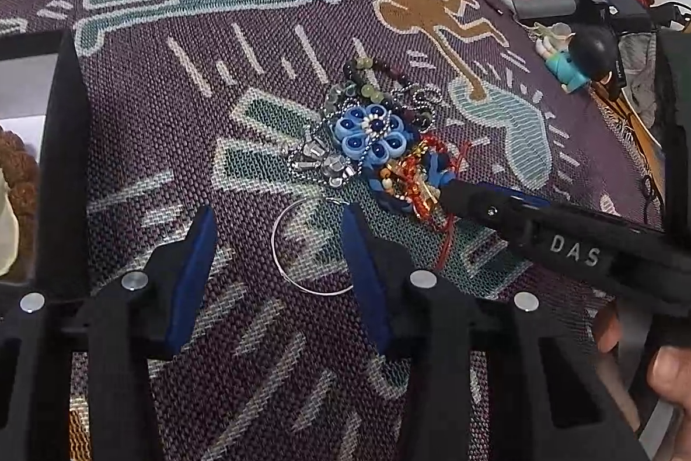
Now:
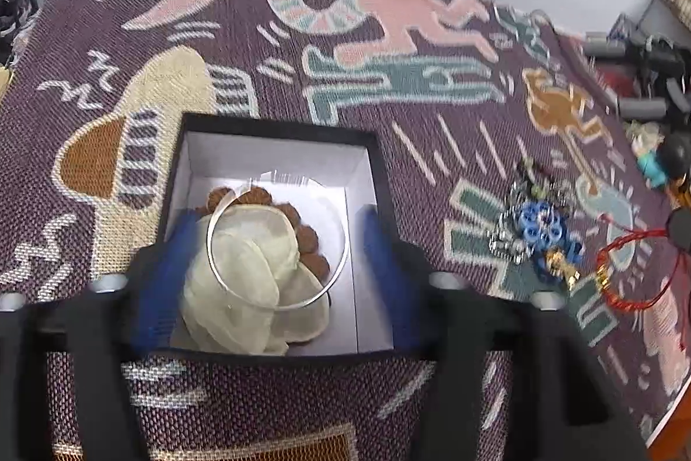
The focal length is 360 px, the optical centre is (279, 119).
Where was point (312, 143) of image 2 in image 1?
[17, 61]
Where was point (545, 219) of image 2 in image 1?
[376, 126]
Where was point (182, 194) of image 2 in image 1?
out of view
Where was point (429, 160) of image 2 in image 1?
[207, 71]
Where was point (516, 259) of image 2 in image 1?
[334, 181]
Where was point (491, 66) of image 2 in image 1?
out of view
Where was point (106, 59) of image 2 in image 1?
out of view
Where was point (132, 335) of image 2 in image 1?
on the gripper
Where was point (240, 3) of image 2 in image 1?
out of view
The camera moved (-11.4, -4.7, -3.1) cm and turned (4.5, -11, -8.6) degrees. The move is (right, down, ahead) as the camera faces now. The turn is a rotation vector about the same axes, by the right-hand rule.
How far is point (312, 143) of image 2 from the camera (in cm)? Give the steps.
In image 1: (17, 61)
Lens distortion: too large to triangulate
Estimated depth ≈ 19.4 cm
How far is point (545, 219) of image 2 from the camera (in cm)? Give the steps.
In image 1: (376, 126)
Lens distortion: too large to triangulate
Estimated depth ≈ 20.8 cm
